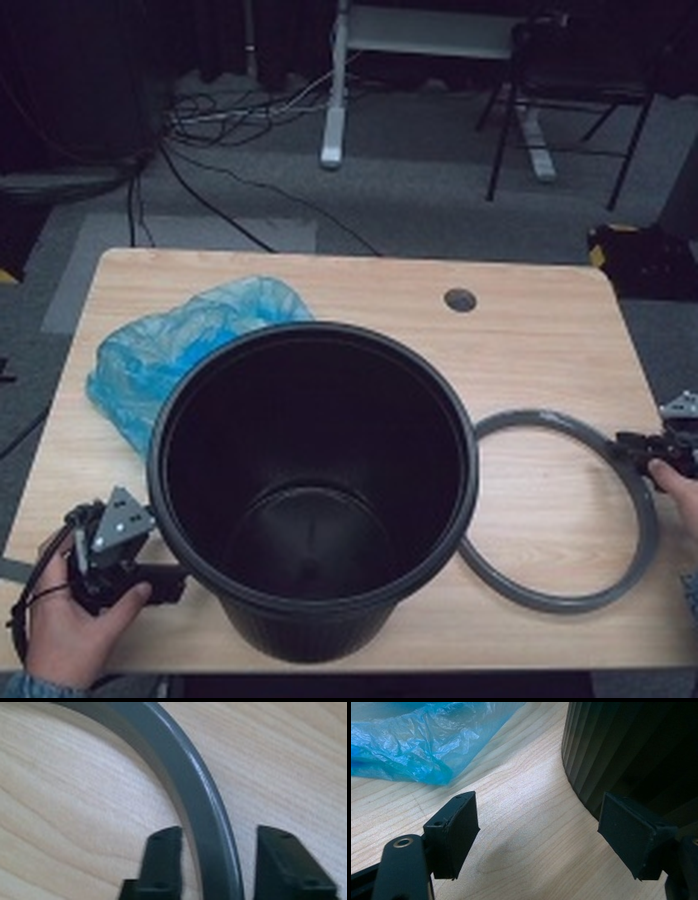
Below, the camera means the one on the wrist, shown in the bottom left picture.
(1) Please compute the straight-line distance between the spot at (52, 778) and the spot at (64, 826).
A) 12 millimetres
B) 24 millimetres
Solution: B) 24 millimetres
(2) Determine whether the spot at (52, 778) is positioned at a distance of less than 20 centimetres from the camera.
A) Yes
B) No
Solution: A) Yes
